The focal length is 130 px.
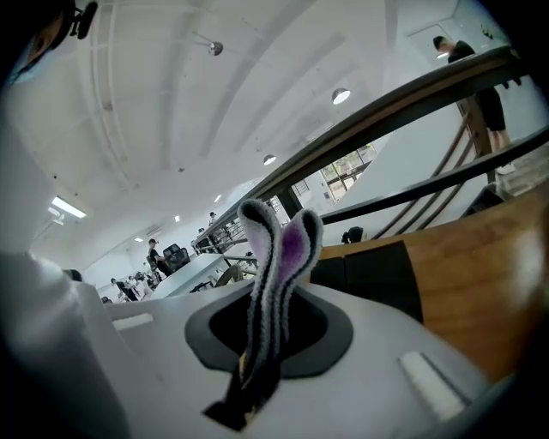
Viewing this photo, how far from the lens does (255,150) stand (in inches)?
232.39

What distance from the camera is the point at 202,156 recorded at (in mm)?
4606

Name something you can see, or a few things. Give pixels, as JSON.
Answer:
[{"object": "dark telephone", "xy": [370, 274]}, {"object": "cloth", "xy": [276, 249]}]

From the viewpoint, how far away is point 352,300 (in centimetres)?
6.5

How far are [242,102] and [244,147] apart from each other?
7.775 ft

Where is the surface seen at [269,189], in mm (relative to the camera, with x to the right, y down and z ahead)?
(-9, -112, 511)

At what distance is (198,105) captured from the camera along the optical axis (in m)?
2.486

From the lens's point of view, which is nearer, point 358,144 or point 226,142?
point 358,144

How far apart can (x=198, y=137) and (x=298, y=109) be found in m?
3.827

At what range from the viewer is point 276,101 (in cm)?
364.4

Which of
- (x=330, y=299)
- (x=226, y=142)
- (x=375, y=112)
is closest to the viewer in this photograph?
(x=330, y=299)

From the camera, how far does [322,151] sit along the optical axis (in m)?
0.321

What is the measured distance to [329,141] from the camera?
0.296 meters

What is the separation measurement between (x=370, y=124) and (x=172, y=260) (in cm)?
358.2

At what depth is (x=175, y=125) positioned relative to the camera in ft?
8.612

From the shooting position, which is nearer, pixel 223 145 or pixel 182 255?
pixel 182 255

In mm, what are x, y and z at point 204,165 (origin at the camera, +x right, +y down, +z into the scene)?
(-2793, -2127, 4864)

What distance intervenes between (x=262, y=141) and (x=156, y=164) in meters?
4.443
